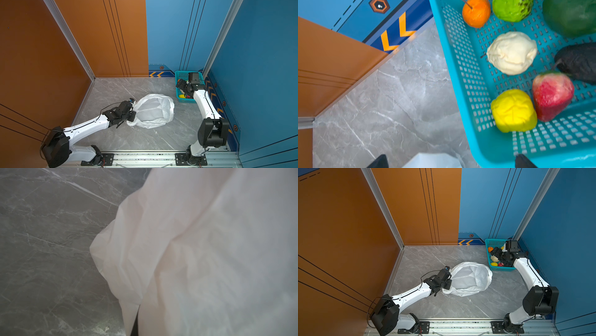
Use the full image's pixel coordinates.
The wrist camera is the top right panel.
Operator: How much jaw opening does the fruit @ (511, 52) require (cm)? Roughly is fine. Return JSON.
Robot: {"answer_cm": 7}
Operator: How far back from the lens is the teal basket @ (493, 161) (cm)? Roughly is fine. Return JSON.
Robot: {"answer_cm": 17}
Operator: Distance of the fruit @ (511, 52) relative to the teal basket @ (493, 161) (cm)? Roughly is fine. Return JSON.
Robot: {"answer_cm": 15}
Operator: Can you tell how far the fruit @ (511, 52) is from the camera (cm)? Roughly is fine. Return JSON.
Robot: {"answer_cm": 22}
